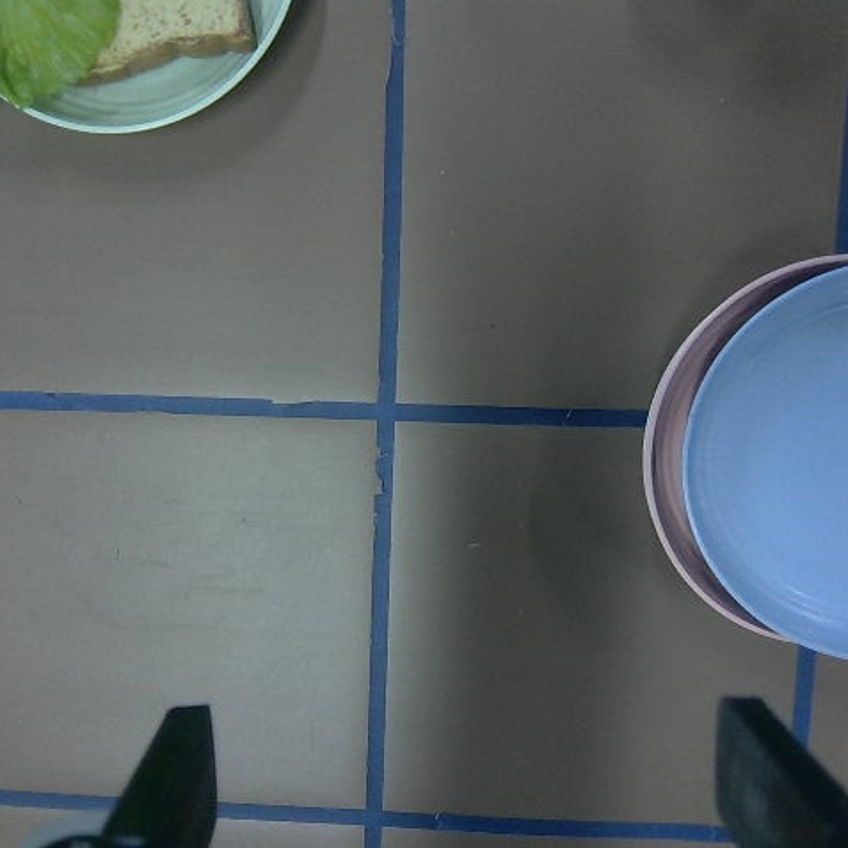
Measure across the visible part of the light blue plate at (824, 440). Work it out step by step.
Physical span ~ 19.2 cm
Edge pixels: (822, 276), (822, 651)
Span in pixels = 651 - 276 = 375 px
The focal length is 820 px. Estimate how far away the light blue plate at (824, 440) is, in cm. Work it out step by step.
Depth = focal length * physical span / span in pixels = 820 * 19.2 / 375 = 42.0 cm
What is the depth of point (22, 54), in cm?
42.2
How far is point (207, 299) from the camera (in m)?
0.460
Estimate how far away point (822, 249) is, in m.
0.446
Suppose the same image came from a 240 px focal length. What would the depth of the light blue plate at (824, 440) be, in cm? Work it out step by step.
Depth = focal length * physical span / span in pixels = 240 * 19.2 / 375 = 12.3 cm
